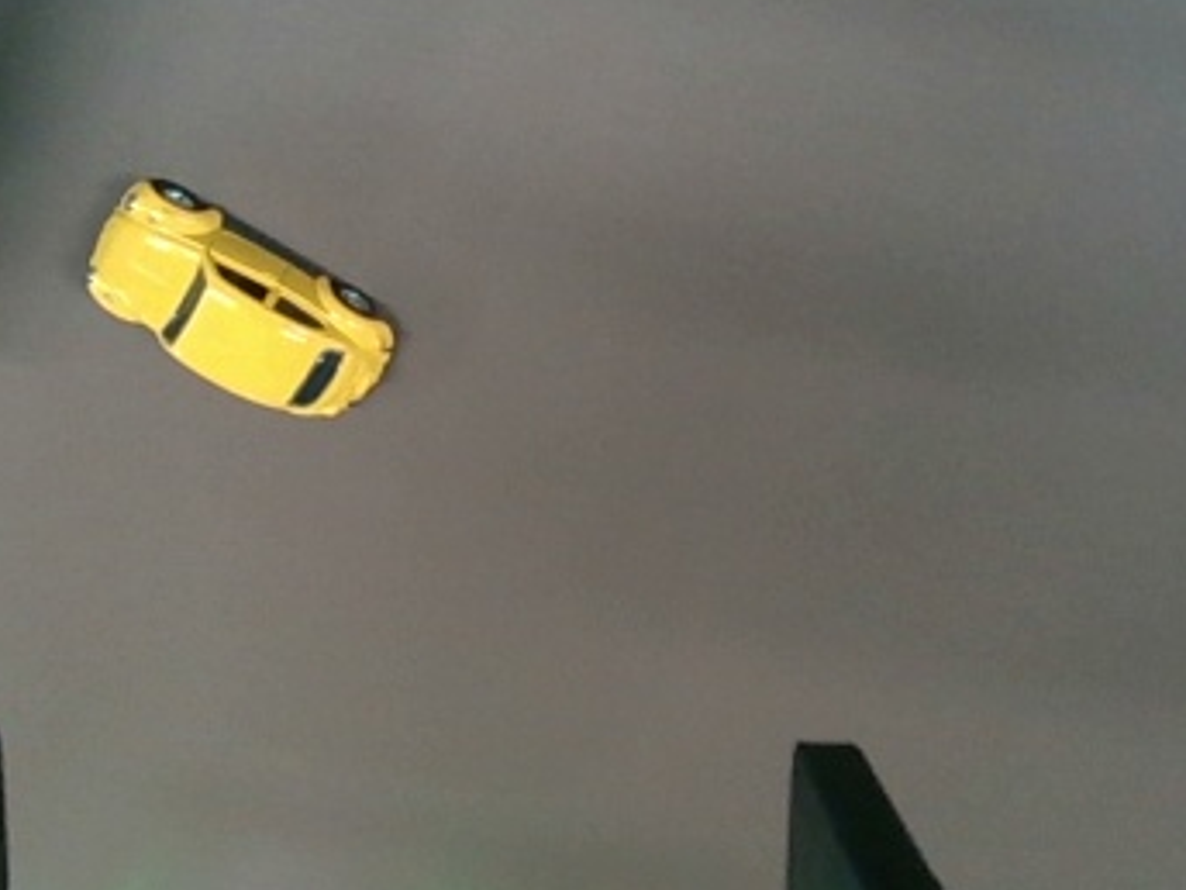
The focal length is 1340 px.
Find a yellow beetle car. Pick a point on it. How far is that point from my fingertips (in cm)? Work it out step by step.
Where the fingertips would meet: at (399, 817), depth ≈ 16.4 cm
Yellow beetle car: at (270, 329), depth ≈ 44.1 cm
Ahead = object depth − fingertip depth = 44.1 − 16.4 = 27.7 cm
Right of the fingertips ≈ -6.0 cm
Down from the fingertips ≈ -5.6 cm
Total distance = √(ahead² + right² + down²) = √(27.7² + (-6.0)² + (-5.6)²) = 28.9 cm
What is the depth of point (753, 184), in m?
0.45
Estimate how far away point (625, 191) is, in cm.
45.0
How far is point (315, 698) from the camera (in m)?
0.54
